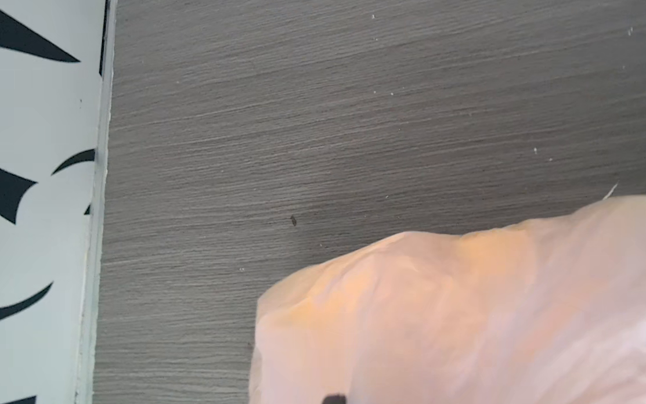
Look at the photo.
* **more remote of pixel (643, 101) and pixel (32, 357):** pixel (32, 357)
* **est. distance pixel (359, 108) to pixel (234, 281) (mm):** 176
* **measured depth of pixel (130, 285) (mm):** 365
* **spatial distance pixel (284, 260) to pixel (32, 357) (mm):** 262
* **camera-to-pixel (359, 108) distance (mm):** 336
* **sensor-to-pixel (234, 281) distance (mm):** 339
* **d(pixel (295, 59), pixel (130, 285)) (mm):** 246
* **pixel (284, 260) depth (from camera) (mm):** 330
